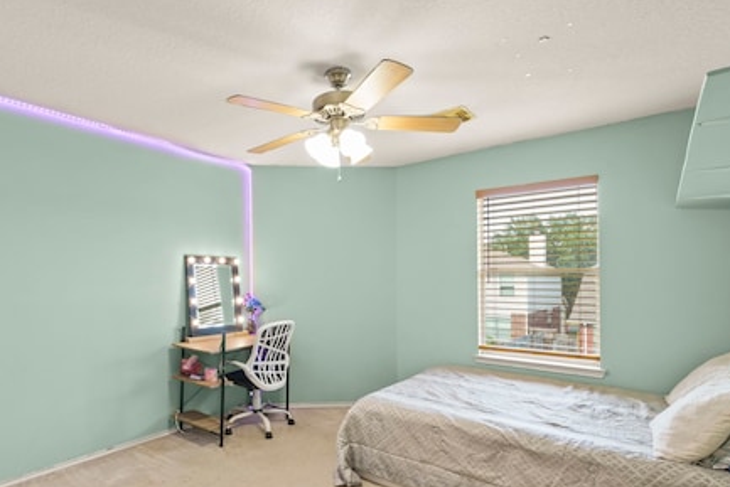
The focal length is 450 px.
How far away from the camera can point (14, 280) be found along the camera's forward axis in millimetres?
2567

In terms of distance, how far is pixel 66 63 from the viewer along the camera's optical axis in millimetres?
2212

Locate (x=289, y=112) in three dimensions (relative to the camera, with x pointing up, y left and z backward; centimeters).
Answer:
(64, 39, -225)

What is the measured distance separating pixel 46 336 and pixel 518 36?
3262mm

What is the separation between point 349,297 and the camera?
4.52 m

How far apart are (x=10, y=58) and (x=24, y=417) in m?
2.15

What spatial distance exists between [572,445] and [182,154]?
11.4 feet

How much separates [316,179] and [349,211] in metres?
0.46

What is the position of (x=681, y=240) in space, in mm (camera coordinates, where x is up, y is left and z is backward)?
(-7, -2133, -3476)

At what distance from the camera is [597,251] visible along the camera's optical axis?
374 cm

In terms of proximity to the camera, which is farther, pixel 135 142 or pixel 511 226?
pixel 511 226

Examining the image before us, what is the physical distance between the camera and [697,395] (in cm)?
230

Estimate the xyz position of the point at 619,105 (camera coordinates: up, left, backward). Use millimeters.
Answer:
(871, -1608, -3311)

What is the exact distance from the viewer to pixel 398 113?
124 inches

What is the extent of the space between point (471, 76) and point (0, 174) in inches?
114

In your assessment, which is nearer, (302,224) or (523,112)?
(523,112)

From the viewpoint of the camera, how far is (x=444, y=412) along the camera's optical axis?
2.68 m

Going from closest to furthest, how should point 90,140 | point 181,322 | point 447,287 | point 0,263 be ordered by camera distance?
point 0,263
point 90,140
point 181,322
point 447,287

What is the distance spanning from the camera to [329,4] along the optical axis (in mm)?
1887

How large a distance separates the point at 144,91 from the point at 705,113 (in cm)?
261

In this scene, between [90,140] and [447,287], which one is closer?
[90,140]

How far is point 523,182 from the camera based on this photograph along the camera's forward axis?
13.2 feet

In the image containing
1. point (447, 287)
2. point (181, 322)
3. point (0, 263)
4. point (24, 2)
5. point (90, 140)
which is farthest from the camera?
point (447, 287)
